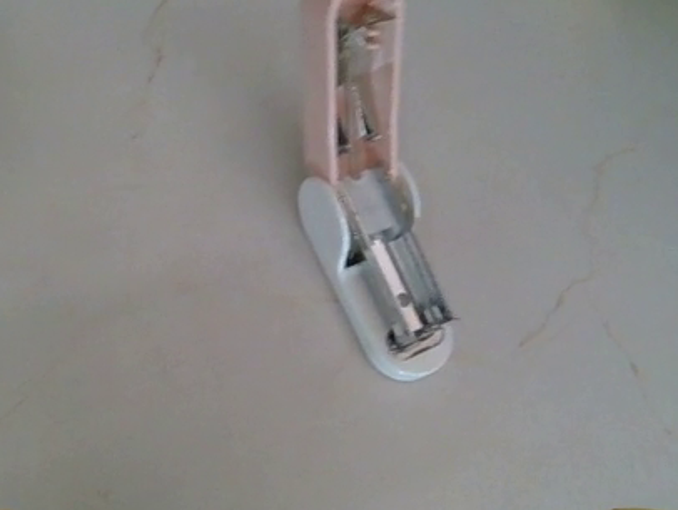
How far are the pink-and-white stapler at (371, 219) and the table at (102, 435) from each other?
9.3 cm
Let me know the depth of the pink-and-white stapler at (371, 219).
18.8 cm
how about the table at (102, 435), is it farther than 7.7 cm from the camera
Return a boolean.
true
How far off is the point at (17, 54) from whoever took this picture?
19.7 cm
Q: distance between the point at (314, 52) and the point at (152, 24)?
7.6 cm
